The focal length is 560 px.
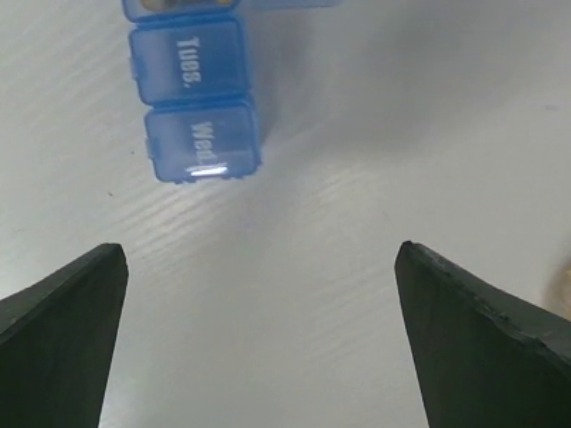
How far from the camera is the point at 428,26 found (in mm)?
198

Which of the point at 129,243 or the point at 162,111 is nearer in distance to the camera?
the point at 162,111

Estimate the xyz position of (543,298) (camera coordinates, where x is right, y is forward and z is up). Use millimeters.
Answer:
(110, 242, -36)

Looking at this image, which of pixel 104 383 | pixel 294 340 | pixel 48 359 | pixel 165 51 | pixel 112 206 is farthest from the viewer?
pixel 294 340

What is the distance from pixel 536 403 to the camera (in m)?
0.08

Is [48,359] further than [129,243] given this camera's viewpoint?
No

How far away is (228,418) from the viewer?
278 mm

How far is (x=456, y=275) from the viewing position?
0.385 ft

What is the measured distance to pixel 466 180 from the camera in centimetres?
22.3

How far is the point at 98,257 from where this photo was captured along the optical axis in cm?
12.7

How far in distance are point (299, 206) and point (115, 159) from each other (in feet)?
0.25

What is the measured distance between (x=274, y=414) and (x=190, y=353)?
53 mm

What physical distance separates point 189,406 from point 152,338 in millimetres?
43

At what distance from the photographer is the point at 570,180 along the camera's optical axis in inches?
8.76

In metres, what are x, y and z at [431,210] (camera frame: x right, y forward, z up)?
(0.059, 0.228, 0.002)

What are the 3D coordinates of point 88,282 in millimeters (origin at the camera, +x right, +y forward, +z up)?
(-42, 116, -14)

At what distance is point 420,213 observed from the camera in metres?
0.23

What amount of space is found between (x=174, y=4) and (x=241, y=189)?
0.08 metres

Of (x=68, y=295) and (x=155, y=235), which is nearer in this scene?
(x=68, y=295)

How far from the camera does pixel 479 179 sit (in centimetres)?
22.3

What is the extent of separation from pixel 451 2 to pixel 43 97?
15.8cm

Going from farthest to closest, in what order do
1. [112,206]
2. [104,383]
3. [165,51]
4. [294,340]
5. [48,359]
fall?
[294,340], [112,206], [165,51], [104,383], [48,359]

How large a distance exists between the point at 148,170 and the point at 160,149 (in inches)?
1.15
